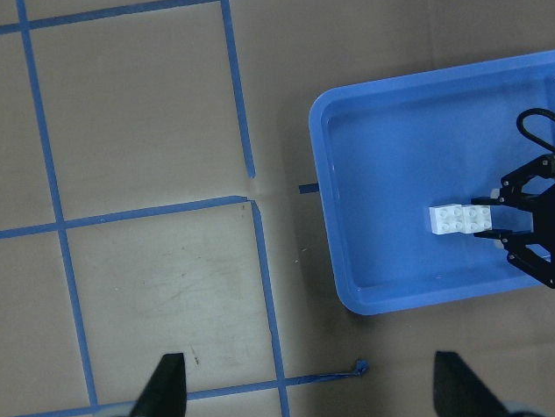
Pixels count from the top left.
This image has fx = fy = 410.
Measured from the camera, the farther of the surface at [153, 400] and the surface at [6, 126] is the surface at [6, 126].
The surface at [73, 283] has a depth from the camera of 510 mm.
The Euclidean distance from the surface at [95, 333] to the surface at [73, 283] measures 69 mm.
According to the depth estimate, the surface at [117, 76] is 492 mm from the camera.
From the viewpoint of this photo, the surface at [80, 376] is 518 mm away.
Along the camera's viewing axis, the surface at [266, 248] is 506 mm out.
